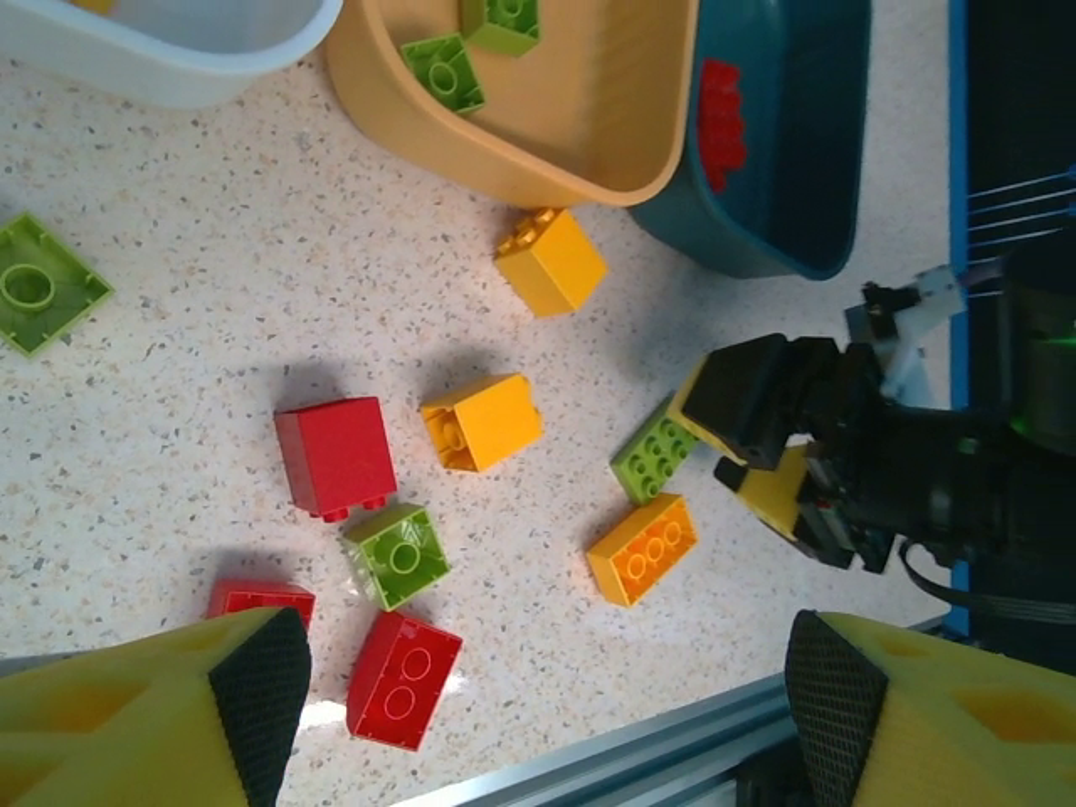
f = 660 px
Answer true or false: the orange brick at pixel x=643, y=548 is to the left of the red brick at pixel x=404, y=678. false
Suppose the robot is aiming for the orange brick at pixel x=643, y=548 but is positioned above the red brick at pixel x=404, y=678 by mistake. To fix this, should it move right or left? right
